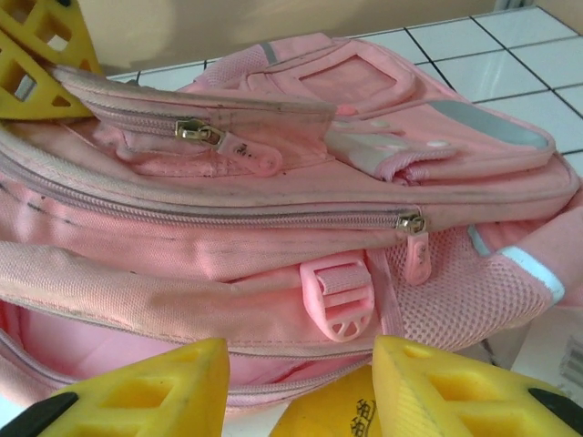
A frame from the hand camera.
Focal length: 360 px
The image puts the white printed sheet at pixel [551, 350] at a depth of 8.9 inches.
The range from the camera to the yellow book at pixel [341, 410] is 8.1 inches.
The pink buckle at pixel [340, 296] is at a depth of 6.3 inches.
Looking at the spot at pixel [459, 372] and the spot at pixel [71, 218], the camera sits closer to the spot at pixel [459, 372].
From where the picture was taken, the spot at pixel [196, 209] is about 5.6 inches away.
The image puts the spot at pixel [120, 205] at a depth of 5.3 inches.
